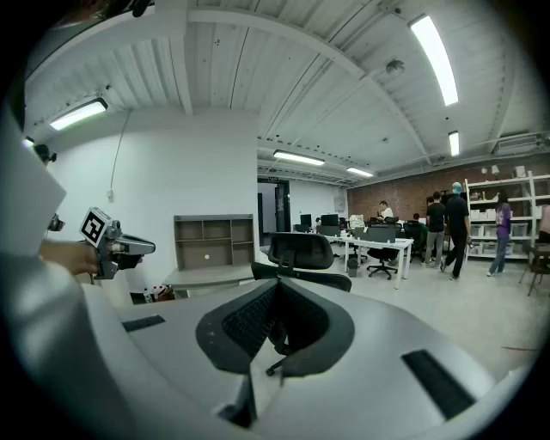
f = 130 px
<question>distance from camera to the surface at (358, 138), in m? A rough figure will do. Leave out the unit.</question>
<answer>2.37</answer>
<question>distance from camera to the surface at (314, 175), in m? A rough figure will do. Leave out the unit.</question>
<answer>4.95</answer>
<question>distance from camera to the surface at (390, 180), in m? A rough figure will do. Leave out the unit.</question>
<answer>3.81</answer>
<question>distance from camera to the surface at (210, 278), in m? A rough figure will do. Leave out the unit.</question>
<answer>1.14</answer>
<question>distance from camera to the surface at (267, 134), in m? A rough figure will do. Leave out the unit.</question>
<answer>2.40</answer>
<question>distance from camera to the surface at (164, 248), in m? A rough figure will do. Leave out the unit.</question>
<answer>1.29</answer>
